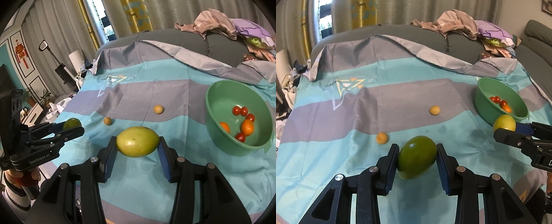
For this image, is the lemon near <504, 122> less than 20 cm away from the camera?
yes

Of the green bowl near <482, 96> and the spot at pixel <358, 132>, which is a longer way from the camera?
the green bowl near <482, 96>

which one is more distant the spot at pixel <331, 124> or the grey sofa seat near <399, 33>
the grey sofa seat near <399, 33>

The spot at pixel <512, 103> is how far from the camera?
34.4 cm

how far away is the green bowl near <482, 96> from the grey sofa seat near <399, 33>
49.0 cm

